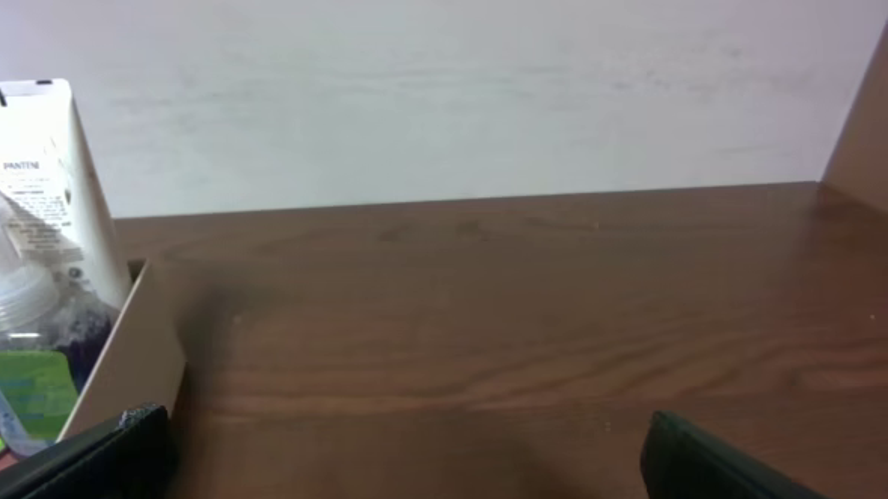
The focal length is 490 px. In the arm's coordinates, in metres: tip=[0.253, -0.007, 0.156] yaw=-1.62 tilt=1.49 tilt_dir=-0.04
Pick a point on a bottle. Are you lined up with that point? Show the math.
Bottle: pixel (29, 330)
Spot straight below the gripper: below the image
Offset right in the image: about -0.193 m
Offset up in the image: about 0.130 m
Image right, in the arm's axes = (cos(yaw), sin(yaw)) = (cos(-1.62), sin(-1.62)) = (-0.049, -0.999)
Image up, in the arm's axes = (-sin(yaw), cos(yaw)) = (0.999, -0.049)
Move = offset right * image right + offset up * image up = -0.193 * (-0.049, -0.999) + 0.130 * (0.999, -0.049) = (0.139, 0.186) m
Target = tip + move = (0.253, -0.007) + (0.139, 0.186) = (0.392, 0.179) m
Length of the move = sqrt(0.139^2 + 0.186^2) = 0.232 m
Lined up (within 0.02 m)? 0.232 >= 0.02, so no
